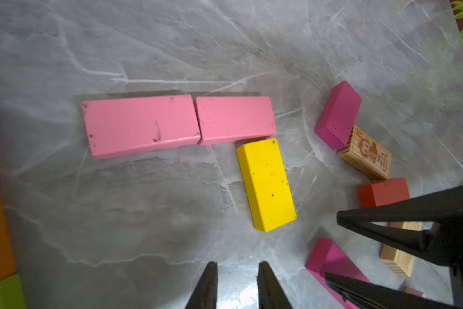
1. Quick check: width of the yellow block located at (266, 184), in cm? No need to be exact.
3 cm
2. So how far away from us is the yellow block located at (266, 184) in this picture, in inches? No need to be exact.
5 in
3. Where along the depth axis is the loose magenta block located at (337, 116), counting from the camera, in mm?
178 mm
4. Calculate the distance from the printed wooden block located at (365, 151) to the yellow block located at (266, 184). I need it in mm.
120 mm
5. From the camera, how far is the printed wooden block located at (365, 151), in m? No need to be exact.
0.19 m
